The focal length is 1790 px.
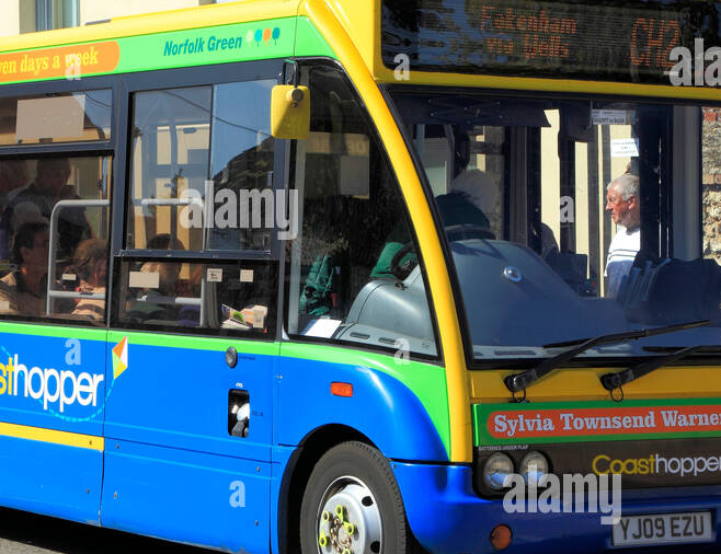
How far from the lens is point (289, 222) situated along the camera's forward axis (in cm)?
828

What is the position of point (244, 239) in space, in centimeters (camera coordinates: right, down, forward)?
(-55, -18, 854)

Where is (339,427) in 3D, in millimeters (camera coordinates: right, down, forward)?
(-97, 680, 8081)

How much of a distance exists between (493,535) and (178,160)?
2.64 m

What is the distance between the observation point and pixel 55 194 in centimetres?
975

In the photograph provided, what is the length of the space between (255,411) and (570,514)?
1586 millimetres

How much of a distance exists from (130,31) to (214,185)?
119cm

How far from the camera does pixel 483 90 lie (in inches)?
322

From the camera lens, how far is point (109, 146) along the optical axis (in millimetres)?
9418

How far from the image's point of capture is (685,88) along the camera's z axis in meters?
8.68

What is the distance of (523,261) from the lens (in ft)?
26.1

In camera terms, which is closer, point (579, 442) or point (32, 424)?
point (579, 442)

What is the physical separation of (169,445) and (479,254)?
80.9 inches

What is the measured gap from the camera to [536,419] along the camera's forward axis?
25.1 feet

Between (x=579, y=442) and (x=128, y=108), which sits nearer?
(x=579, y=442)

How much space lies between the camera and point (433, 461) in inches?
297

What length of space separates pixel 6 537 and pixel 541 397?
420cm

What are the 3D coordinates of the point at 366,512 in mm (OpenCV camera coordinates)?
(25, 1035, 7865)

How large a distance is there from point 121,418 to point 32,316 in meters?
1.02

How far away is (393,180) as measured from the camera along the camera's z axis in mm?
7810
